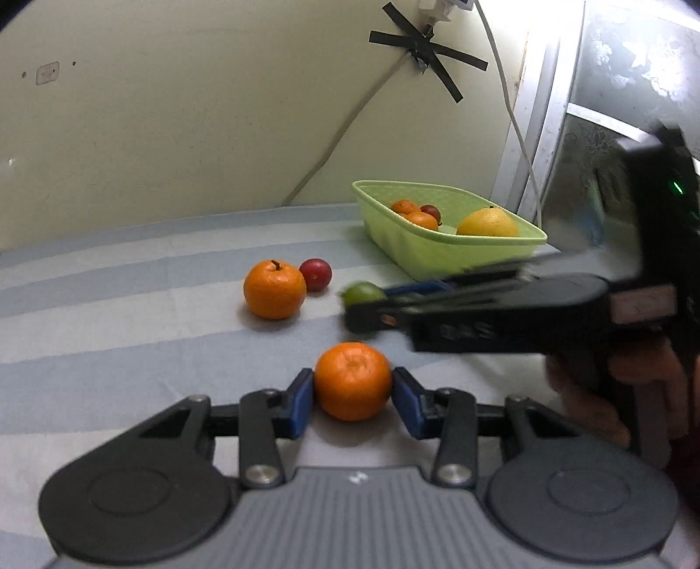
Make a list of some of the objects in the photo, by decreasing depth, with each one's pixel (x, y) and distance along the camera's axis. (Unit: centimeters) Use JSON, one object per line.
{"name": "yellow fruit", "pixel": [492, 221], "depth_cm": 28.9}
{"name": "light green plastic basket", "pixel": [424, 254], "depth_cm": 26.0}

